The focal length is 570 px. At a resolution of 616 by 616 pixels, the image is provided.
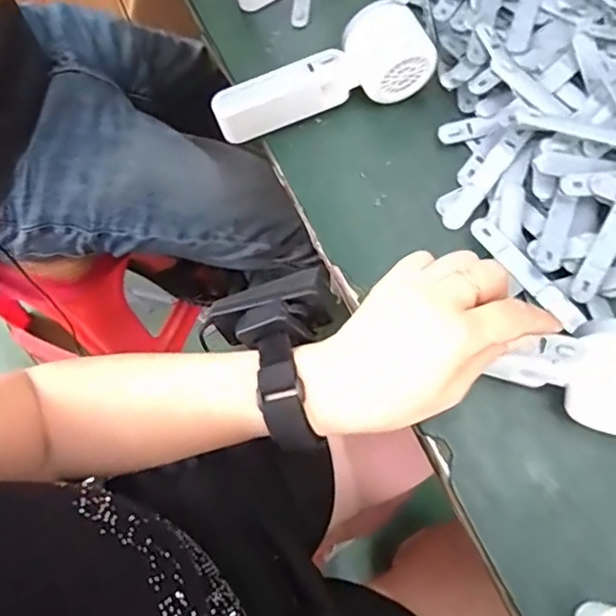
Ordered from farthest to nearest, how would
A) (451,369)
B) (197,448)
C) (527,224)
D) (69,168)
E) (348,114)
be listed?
(69,168) → (348,114) → (527,224) → (197,448) → (451,369)

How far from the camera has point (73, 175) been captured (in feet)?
1.940

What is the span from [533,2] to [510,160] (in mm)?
141

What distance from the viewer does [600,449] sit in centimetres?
35.4

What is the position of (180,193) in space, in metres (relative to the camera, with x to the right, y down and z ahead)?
(-0.138, -0.125, 0.604)

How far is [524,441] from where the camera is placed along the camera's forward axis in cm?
35.7

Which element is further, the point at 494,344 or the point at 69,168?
the point at 69,168

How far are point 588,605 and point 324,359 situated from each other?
0.628 ft

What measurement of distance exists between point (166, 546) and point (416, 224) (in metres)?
0.268

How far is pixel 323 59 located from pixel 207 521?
0.365 m

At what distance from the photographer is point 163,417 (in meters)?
0.334

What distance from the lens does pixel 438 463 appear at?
0.357 m

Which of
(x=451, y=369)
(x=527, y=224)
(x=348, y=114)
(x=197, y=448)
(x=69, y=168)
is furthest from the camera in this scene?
(x=69, y=168)

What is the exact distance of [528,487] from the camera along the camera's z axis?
35.1 centimetres

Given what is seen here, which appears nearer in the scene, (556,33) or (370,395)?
(370,395)

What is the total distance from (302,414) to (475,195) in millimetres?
210

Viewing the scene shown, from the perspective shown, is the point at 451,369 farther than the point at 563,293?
No

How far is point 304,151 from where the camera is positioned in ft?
1.427

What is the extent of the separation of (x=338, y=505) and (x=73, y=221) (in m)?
0.403

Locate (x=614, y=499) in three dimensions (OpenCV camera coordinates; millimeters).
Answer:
(177, 109, 346)

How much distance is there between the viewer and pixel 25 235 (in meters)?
0.620

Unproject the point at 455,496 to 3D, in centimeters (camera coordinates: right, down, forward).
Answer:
(8.7, 11.0, 34.9)

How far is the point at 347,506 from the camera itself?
544 mm
